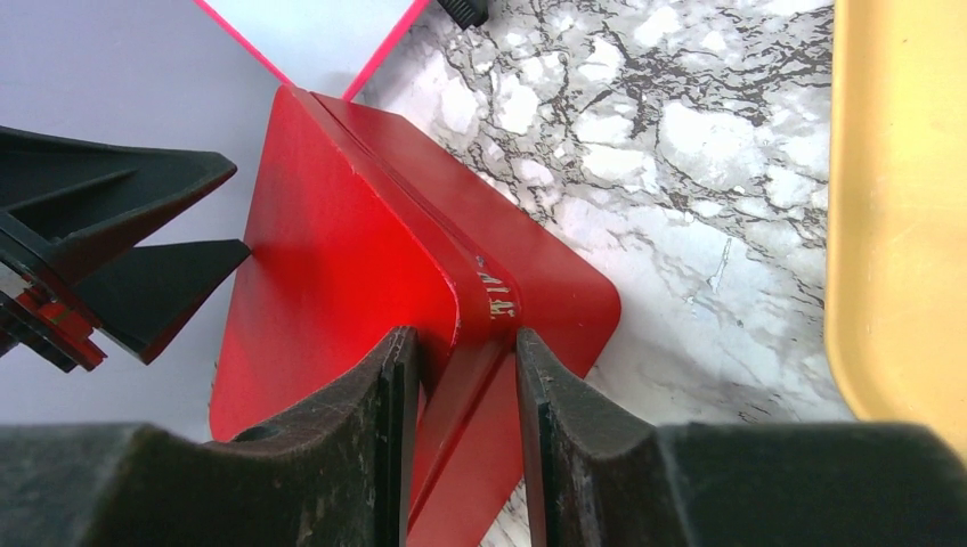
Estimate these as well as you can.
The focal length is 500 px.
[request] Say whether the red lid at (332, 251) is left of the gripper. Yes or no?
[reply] yes
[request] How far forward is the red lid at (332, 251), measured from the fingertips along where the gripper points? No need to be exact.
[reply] about 5 cm
